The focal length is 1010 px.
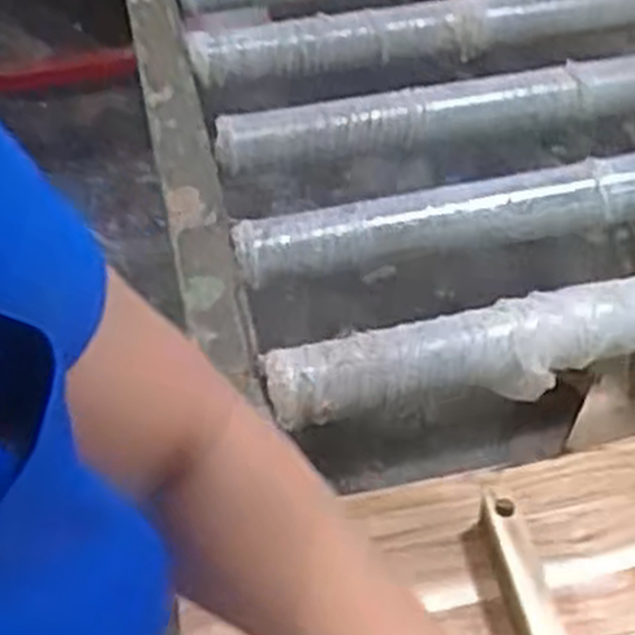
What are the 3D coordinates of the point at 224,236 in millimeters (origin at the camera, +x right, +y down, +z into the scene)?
(-77, -70, 871)

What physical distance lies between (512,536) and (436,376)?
185 mm

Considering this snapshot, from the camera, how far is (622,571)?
642mm

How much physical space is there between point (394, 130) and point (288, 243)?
18.6 cm

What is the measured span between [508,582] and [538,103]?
553 millimetres

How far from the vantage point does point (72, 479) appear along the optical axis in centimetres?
25.5

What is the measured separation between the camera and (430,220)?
883mm

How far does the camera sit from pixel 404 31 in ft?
3.597

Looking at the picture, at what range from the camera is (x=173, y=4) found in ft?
3.541

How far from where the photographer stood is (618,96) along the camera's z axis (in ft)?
3.430

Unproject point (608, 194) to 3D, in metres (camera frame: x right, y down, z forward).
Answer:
(0.270, -0.114, 0.905)

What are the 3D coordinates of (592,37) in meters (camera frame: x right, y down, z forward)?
(0.320, -0.326, 1.124)

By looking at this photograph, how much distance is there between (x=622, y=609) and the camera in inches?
24.63

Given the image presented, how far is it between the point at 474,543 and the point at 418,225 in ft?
1.050

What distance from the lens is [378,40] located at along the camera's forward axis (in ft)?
3.479

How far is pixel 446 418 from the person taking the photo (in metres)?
1.568
